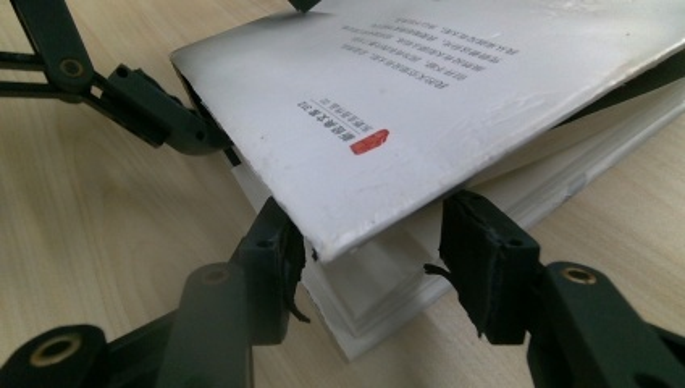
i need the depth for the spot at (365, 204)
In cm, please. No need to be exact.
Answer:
6
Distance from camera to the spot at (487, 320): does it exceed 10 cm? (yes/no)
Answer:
No.
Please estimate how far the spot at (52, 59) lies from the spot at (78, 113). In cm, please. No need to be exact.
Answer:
11
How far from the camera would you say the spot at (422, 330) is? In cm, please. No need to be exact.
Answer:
13
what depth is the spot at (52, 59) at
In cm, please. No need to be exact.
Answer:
10
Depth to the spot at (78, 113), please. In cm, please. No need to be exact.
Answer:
19
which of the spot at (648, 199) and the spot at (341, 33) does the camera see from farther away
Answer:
spot at (648, 199)
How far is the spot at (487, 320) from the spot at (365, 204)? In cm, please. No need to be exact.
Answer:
4
